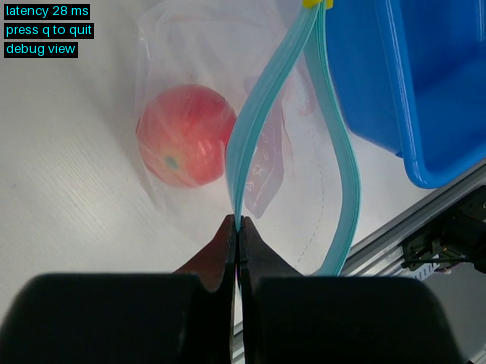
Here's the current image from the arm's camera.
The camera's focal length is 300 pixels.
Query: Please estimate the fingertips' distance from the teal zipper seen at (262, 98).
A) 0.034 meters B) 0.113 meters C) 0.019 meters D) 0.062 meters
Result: D)
